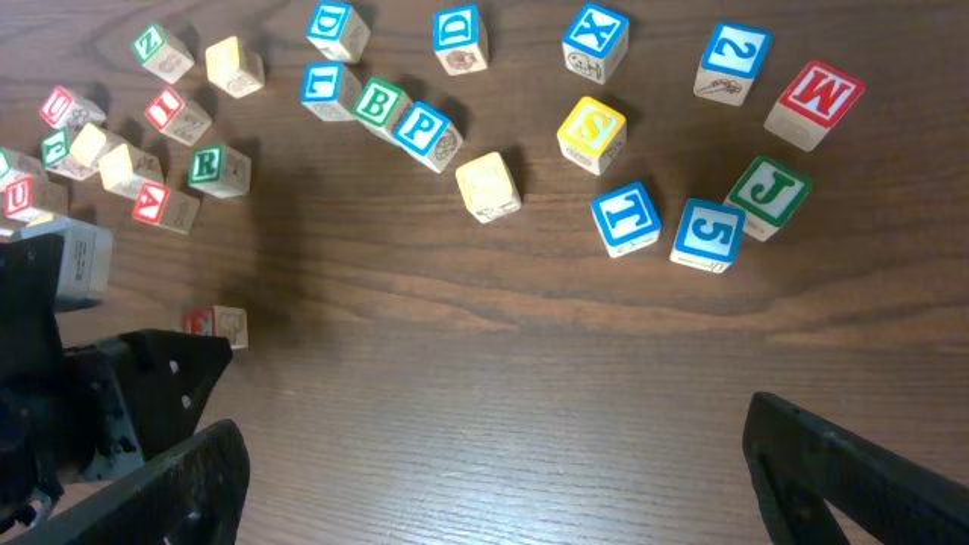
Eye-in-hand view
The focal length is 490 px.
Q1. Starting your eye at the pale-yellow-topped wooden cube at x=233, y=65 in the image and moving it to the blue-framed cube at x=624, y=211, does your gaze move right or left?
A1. Right.

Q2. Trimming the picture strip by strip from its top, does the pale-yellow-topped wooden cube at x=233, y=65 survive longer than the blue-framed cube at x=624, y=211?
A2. No.

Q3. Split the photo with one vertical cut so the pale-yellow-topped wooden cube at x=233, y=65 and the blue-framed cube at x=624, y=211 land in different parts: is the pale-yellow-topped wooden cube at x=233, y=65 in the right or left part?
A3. Left.

